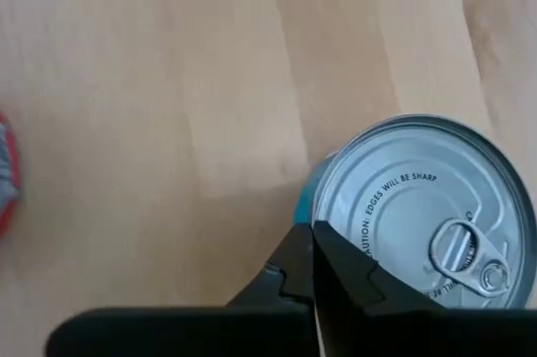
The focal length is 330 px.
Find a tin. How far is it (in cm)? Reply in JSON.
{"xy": [417, 191], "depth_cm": 11.5}
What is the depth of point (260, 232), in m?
0.133
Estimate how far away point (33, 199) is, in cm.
12.2
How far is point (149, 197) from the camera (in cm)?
12.8
